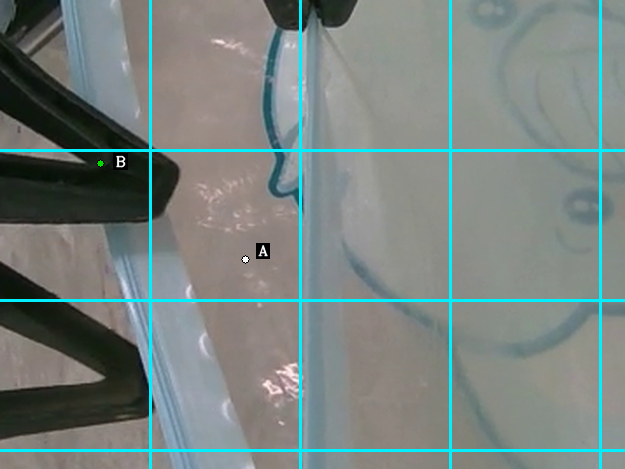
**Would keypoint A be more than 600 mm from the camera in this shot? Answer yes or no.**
no

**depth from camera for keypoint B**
~128 mm

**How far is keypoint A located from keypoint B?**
~236 mm

